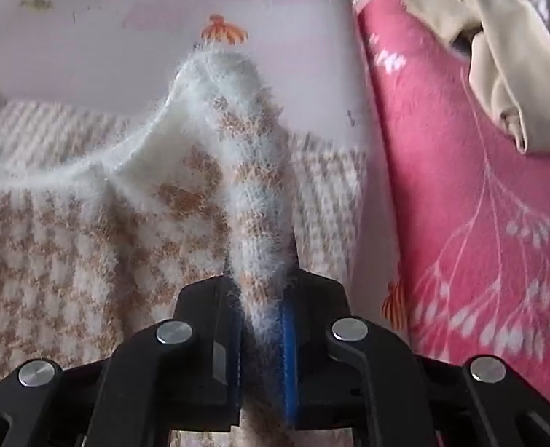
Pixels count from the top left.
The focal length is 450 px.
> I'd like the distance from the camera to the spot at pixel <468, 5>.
about 20.4 inches
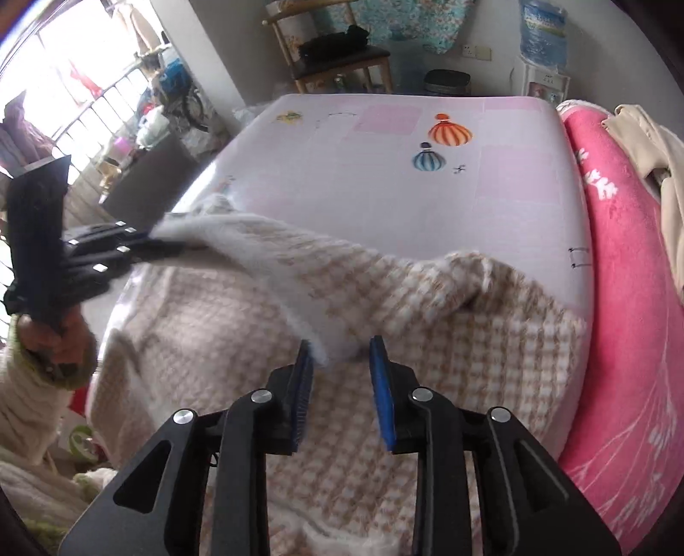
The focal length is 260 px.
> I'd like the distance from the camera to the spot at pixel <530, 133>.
about 9.3 inches
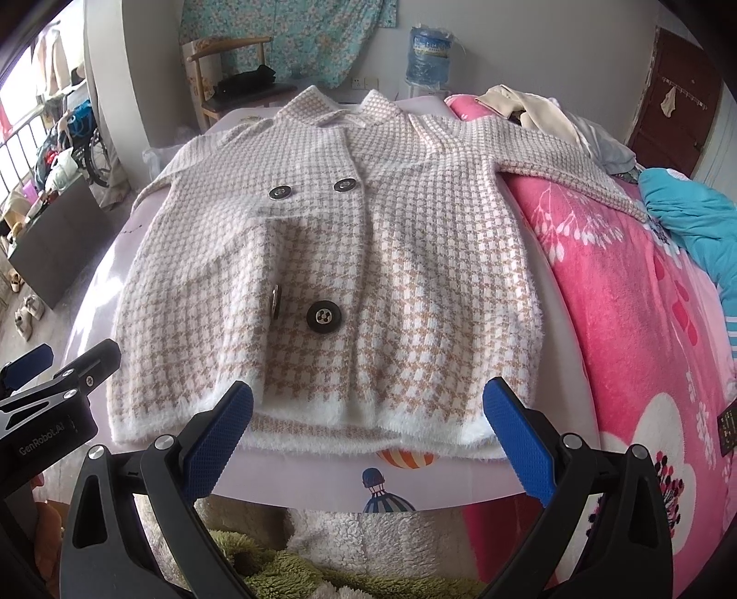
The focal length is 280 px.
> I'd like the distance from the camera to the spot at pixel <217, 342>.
about 8.0 inches
